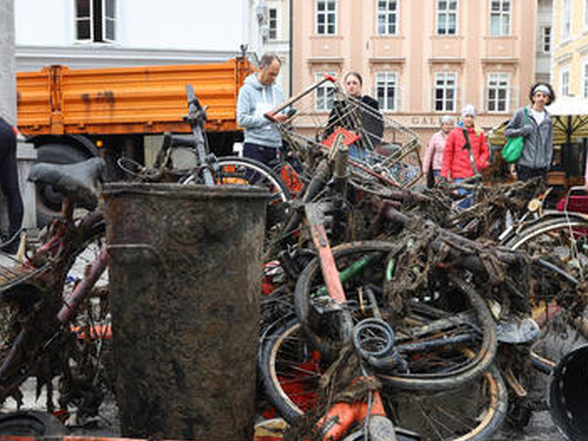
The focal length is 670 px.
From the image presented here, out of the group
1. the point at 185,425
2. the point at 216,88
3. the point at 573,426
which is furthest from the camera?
the point at 216,88

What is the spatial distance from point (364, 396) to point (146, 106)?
11014 mm

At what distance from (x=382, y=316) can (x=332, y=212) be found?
0.93 m

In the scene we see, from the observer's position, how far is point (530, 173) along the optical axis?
799 centimetres

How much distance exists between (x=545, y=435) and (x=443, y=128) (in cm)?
898

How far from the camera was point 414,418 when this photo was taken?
9.05 ft

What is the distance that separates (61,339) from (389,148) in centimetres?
340

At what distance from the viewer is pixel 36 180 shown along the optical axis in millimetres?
2362

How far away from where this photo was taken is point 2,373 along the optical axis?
90.2 inches

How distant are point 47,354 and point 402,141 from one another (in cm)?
352

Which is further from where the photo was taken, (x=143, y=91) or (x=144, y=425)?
(x=143, y=91)

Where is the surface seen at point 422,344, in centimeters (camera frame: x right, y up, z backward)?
(54, -52, -280)

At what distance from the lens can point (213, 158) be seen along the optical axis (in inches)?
192

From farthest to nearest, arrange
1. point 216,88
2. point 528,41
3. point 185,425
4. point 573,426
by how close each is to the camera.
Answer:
point 528,41 → point 216,88 → point 573,426 → point 185,425

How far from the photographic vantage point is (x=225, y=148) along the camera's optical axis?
13.1m

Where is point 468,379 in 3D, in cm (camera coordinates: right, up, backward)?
(69, -63, -260)

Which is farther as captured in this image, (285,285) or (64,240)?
(285,285)

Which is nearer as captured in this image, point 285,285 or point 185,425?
point 185,425

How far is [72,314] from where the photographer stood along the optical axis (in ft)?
8.23

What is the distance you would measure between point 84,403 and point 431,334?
154 cm

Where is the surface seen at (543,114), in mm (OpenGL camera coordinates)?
(2937, 1236, -7957)

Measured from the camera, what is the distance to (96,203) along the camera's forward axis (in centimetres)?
248

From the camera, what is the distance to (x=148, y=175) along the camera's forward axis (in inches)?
111
